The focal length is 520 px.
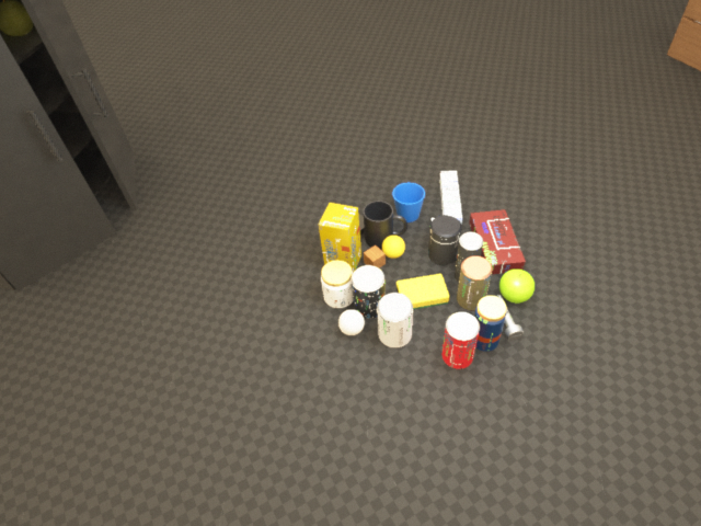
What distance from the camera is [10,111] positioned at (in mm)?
1106

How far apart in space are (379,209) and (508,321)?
42.7cm

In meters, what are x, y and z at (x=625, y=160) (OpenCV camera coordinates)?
(0.800, -0.297, 1.508)

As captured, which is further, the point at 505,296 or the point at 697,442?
the point at 505,296

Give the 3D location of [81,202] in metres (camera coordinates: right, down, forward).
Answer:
(-0.676, -0.153, 1.326)

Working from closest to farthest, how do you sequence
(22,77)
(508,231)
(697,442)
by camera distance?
(697,442) → (22,77) → (508,231)

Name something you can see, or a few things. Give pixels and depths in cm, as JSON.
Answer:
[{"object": "ball", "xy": [351, 322], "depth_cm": 114.3}, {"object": "can", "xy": [473, 282], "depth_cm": 112.3}, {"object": "block", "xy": [375, 258], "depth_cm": 127.8}, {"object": "box", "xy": [497, 240], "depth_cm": 129.0}]

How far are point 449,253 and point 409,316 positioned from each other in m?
0.254

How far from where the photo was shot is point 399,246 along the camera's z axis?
4.217 ft

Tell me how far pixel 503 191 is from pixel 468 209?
4.99 inches

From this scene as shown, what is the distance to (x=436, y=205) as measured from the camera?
1.439m

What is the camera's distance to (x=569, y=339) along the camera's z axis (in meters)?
1.139

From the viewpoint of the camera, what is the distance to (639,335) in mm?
1132

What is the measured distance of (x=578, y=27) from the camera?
2.031 metres

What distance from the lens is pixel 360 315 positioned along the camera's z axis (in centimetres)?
116.5

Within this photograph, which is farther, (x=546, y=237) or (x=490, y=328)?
(x=546, y=237)

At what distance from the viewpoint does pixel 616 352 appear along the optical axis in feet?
3.643

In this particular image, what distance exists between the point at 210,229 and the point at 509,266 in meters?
0.792
